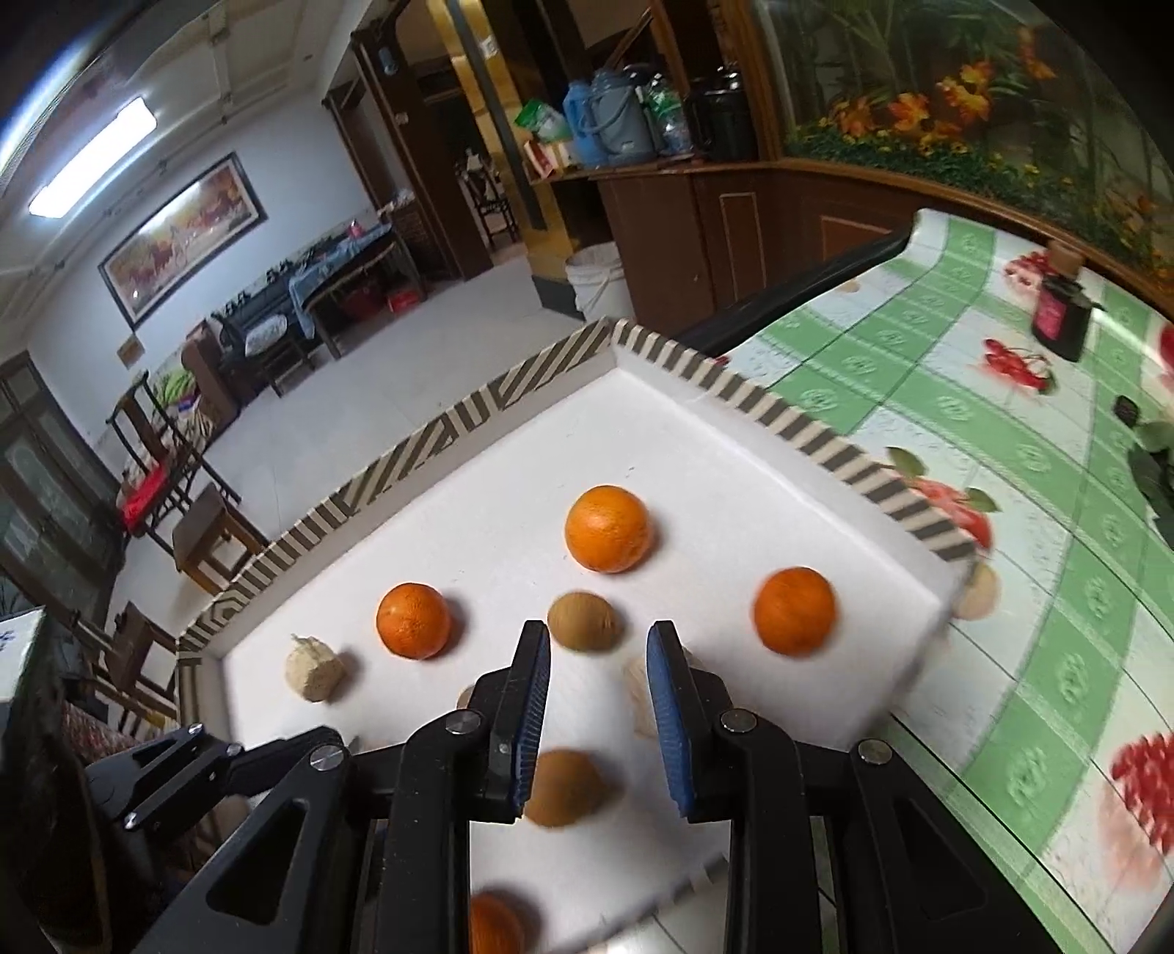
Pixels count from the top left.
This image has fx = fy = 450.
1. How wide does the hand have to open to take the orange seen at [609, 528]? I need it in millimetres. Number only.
33
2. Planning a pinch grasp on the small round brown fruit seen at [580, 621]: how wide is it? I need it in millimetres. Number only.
26
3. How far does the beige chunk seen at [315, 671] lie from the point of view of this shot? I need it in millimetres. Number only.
162
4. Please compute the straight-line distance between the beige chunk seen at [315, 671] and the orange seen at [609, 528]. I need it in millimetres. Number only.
140
